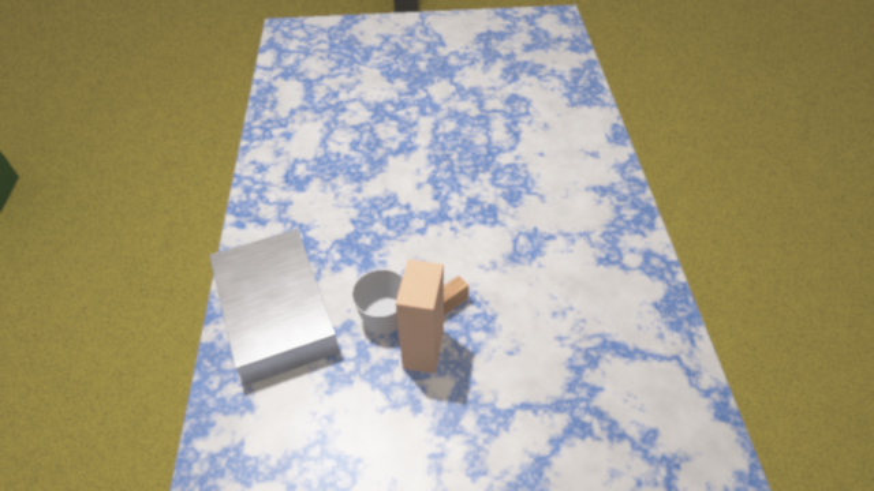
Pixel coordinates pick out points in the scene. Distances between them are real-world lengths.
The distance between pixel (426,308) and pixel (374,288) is 24 cm.
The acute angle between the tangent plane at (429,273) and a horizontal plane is 0 degrees.
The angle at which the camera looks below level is 50 degrees.
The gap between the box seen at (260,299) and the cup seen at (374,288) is 5 cm.
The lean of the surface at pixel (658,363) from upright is 90 degrees.
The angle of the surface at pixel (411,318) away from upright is 0 degrees.
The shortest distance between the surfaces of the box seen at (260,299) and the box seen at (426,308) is 11 cm.
